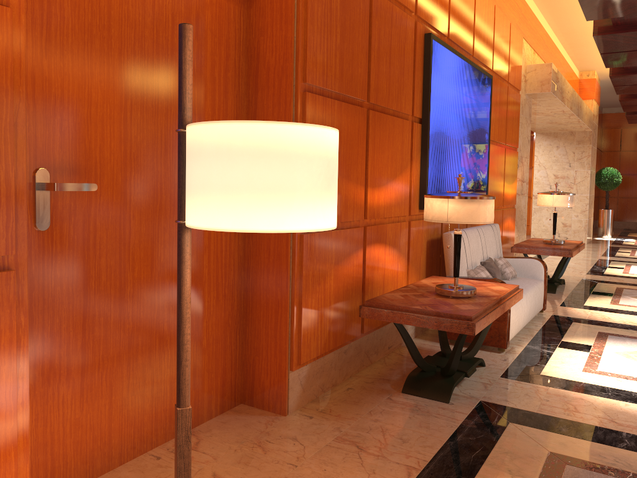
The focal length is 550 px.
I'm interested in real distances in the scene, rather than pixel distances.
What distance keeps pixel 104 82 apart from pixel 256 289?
142 cm

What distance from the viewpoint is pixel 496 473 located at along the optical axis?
2569 millimetres

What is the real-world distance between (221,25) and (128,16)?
629 mm

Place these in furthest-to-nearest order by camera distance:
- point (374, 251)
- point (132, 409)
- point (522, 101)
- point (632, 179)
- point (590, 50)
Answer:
1. point (632, 179)
2. point (590, 50)
3. point (522, 101)
4. point (374, 251)
5. point (132, 409)

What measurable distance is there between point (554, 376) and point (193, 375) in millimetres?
2550

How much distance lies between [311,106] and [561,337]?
3.34 m

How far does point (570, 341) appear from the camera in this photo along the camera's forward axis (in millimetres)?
4821

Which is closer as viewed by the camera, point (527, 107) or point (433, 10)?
point (433, 10)

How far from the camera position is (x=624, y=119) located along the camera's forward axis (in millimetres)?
18971

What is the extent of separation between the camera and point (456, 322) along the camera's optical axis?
3.11 metres

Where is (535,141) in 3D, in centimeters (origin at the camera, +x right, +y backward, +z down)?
(551, -1398, -191)

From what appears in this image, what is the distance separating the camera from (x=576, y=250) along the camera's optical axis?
6914mm

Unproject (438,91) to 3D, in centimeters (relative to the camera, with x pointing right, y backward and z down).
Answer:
(103, -474, -108)

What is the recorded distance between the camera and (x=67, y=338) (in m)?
2.30

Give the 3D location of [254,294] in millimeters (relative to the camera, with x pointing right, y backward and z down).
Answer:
(-373, -3228, 452)

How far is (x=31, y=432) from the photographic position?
218 cm

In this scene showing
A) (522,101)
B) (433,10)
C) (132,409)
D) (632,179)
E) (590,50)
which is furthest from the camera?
(632,179)

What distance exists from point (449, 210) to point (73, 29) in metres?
2.30

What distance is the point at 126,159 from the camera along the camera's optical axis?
8.23ft

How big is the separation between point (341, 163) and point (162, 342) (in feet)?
4.95

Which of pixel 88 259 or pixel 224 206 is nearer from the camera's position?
pixel 224 206

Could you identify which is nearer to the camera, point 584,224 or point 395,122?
point 395,122

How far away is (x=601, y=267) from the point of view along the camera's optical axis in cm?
938
